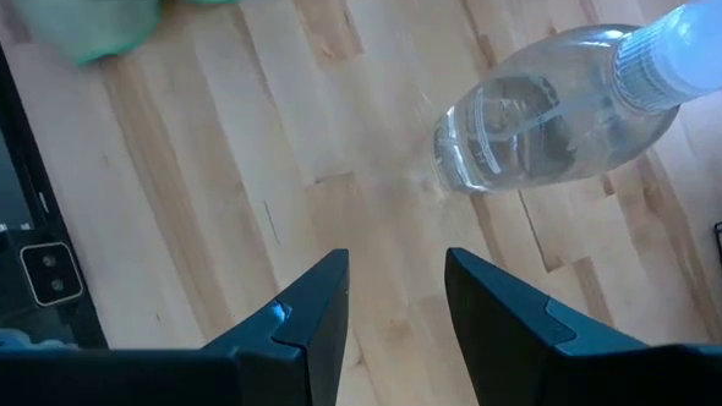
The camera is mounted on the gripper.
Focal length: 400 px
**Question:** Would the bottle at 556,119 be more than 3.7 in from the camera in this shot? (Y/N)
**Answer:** Y.

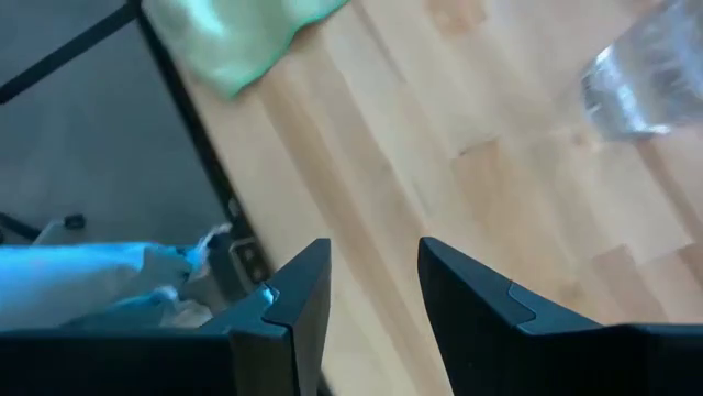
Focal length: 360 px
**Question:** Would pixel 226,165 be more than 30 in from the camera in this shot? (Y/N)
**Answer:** N.

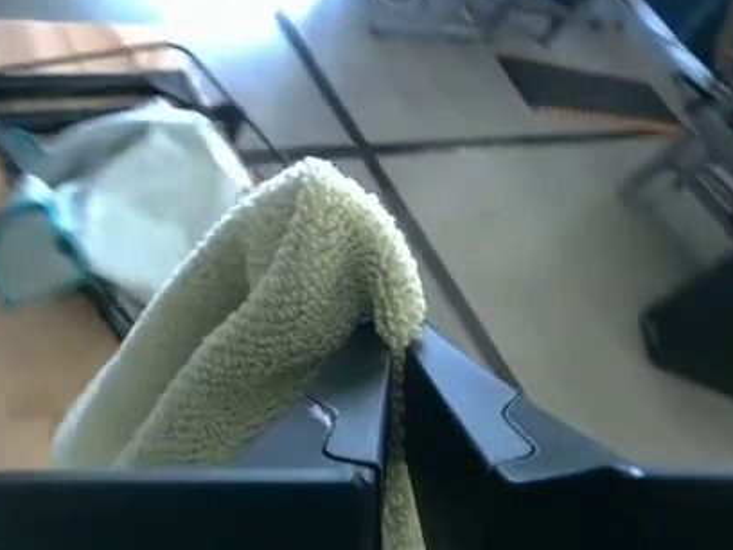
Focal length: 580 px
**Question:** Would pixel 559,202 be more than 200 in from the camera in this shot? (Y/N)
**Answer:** N.

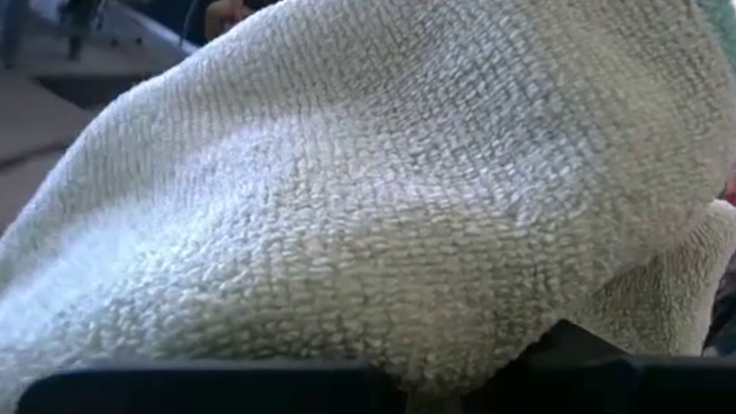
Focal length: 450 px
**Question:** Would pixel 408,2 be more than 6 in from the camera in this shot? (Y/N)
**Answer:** N.

